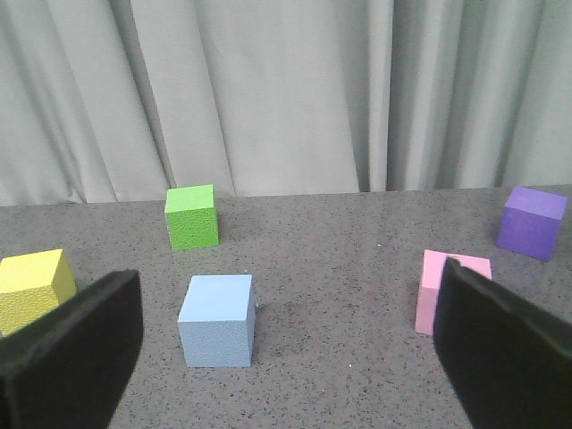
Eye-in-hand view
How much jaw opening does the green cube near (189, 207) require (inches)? Somewhere near 2.4 inches.
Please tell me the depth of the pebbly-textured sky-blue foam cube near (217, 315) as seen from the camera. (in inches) It's roughly 15.3 inches from the lens.
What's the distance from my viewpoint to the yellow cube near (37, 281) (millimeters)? I'd say 438 millimeters.
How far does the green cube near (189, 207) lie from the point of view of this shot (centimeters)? Approximately 54.9 centimeters.
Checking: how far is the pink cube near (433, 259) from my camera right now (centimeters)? Close to 44.3 centimeters.
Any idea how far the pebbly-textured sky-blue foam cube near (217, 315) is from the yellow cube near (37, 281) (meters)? Close to 0.194 meters.
